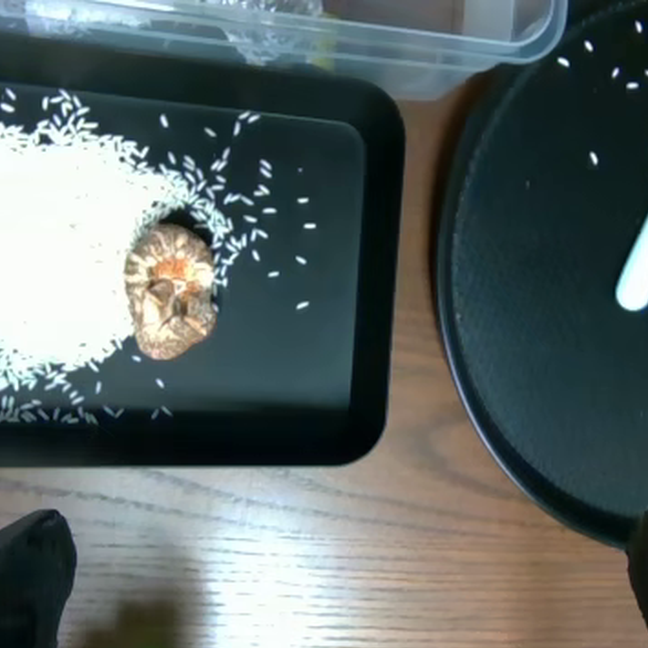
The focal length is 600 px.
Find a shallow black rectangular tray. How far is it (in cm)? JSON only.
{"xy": [278, 389], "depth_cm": 32.3}
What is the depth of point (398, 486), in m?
0.344
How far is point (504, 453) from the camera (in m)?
0.349
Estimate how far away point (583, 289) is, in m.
0.355
